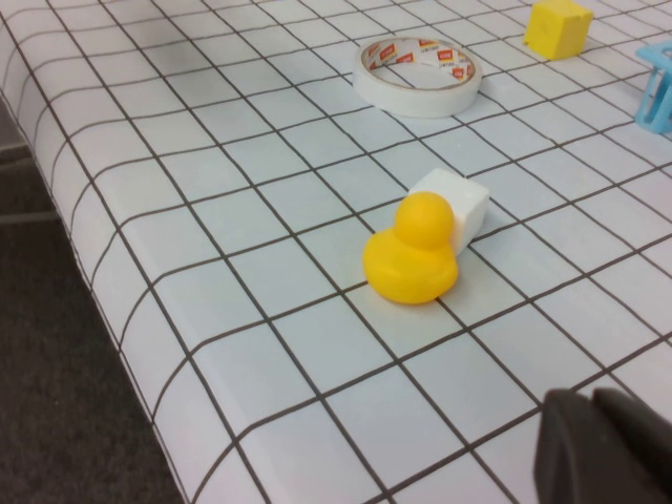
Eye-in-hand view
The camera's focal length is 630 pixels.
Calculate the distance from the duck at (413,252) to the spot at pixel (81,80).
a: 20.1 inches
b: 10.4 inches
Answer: b
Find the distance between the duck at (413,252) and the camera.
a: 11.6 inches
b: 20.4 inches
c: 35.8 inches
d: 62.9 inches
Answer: a
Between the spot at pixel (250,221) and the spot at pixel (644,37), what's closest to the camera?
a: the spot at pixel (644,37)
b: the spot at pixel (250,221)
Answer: b
